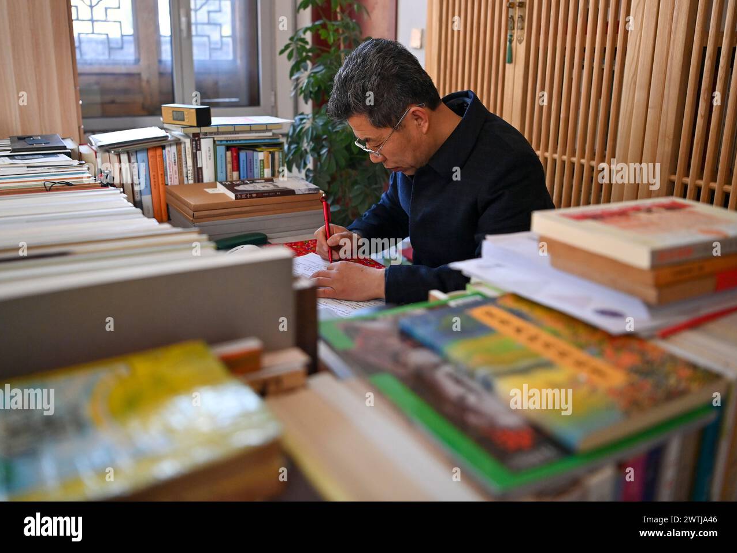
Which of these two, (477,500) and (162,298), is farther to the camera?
(162,298)

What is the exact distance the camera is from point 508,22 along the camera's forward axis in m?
2.89

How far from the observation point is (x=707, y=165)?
2.11 meters

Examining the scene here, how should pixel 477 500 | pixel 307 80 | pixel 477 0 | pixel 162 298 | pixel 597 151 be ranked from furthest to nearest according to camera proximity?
1. pixel 307 80
2. pixel 477 0
3. pixel 597 151
4. pixel 162 298
5. pixel 477 500

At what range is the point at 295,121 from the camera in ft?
12.9

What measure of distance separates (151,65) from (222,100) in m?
0.54

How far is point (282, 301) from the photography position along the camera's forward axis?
817mm

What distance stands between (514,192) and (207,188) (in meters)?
1.13

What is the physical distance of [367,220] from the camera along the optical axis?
7.57 feet

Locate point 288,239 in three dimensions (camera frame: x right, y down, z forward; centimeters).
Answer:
(-28, -13, 226)

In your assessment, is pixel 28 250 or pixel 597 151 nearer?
pixel 28 250

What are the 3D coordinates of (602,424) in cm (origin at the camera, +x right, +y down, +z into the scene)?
(23, 15, 63)

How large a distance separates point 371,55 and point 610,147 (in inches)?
45.3

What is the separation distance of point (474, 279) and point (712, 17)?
1551 mm

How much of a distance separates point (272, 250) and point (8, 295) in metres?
0.30

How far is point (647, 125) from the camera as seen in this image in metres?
2.28

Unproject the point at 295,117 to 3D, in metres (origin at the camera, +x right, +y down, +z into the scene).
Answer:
(-0.48, -1.04, 4.19)

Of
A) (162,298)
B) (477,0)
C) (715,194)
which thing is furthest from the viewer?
(477,0)

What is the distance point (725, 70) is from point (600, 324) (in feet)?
5.34

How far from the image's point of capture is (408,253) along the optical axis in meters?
2.45

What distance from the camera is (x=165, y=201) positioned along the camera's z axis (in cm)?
238

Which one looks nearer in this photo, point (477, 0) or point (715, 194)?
point (715, 194)

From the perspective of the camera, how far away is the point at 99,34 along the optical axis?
4076 mm
